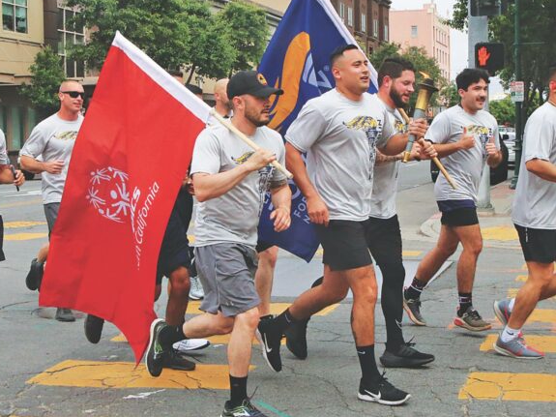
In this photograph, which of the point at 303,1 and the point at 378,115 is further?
the point at 303,1

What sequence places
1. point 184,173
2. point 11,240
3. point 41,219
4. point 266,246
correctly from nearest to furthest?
point 184,173 → point 266,246 → point 11,240 → point 41,219

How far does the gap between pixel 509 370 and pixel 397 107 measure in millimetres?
1903

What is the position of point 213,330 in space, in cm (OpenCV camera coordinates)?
(-37, 69, 520)

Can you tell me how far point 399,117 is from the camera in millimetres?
6367

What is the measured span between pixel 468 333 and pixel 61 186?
366 cm

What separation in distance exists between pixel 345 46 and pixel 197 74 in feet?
140

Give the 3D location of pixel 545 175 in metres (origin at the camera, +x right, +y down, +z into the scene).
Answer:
(1.75, -0.21, 6.01)

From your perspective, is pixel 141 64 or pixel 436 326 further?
pixel 436 326

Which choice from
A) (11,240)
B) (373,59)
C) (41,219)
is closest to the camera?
(11,240)

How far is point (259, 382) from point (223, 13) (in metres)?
45.1

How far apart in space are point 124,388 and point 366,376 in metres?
1.50

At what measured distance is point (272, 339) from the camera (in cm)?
580

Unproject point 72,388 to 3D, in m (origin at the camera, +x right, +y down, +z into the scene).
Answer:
(-1.26, 1.10, 5.58)

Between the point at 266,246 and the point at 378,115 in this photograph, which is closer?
the point at 378,115

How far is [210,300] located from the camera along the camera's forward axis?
16.9 ft

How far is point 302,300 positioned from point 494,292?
11.5 ft

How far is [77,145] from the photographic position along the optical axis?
576cm

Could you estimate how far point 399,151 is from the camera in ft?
19.8

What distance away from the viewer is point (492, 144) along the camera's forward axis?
7.13 meters

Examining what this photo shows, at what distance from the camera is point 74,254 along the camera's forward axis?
5.83 metres

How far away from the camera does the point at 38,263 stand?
853cm

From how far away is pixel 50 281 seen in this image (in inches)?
233
